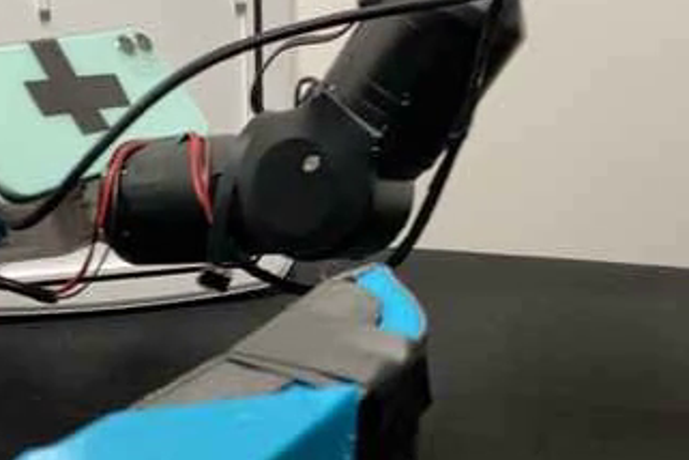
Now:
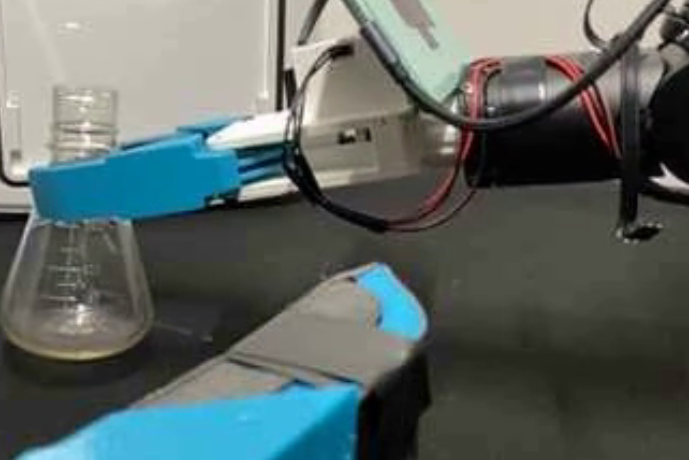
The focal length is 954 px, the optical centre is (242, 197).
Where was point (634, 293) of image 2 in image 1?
[615, 376]
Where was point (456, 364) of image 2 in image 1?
[441, 457]
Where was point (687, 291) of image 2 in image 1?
[668, 372]
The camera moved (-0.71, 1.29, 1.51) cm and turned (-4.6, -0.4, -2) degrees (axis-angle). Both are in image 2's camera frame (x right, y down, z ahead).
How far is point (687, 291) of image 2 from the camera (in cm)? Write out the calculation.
Match in image 1: (668, 372)
Lens distortion: small
With the camera's turn undone = (668, 372) rotated by (4.6, 0.4, 2) degrees = (666, 309)
Shift in x = 666 - 687 = -21 px
Pixels from centre = 666 - 242 = 424 px
Depth = (focal length × move right - pixels from centre × move ahead) / shift = (954 × (-0.71) - 424 × 1.51) / (-21) = (-677.34 - 640.24) / (-21) = -1317.58 / (-21) = 62.7 cm
